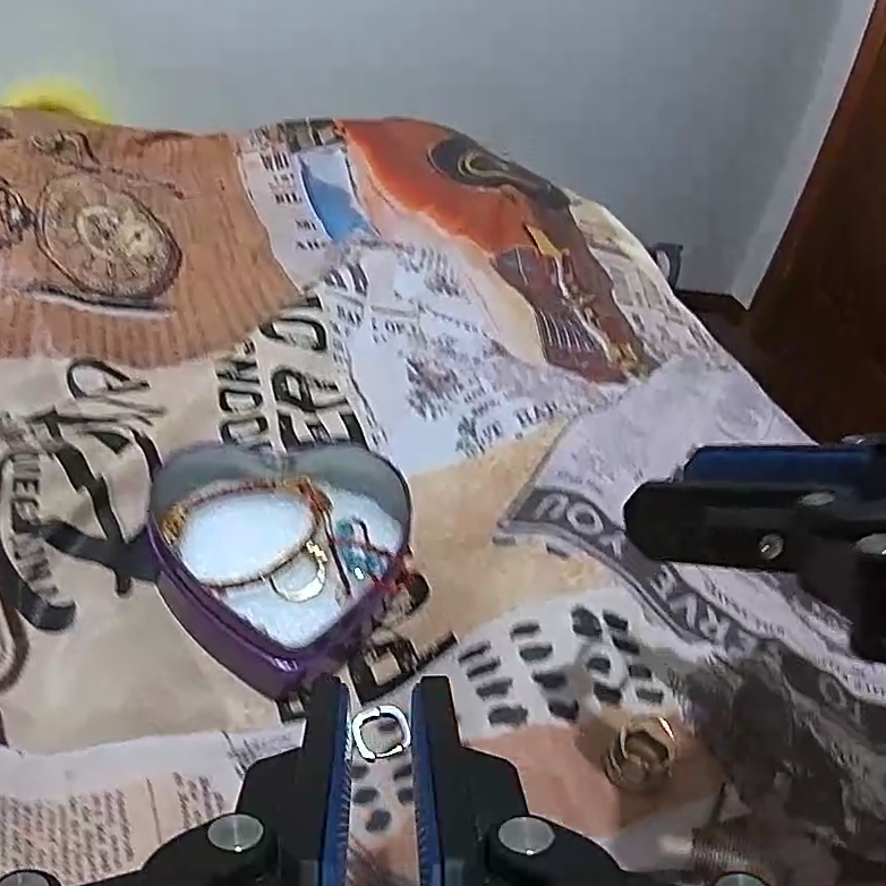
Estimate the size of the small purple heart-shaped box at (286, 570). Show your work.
Real size ≈ 8.9 cm
Endpoints: (158, 572), (404, 570)
Size in the image = sqrt((404 - 158)^2 + (572 - 570)^2) = 246 px
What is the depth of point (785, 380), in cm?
190.2
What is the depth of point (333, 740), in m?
0.100
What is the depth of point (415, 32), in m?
1.167
